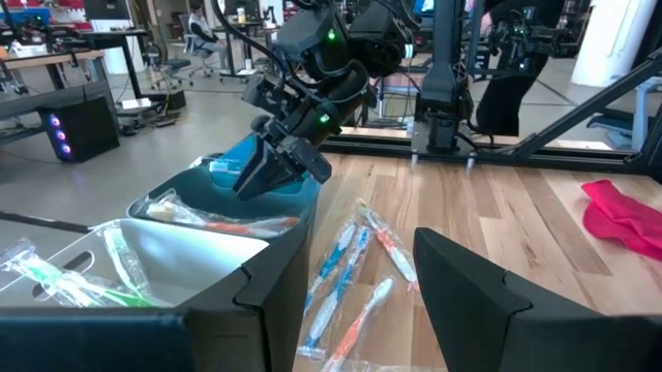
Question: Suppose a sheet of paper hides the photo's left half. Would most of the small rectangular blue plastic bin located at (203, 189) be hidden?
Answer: yes

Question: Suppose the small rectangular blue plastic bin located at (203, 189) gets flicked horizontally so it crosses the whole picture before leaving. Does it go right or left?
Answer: right

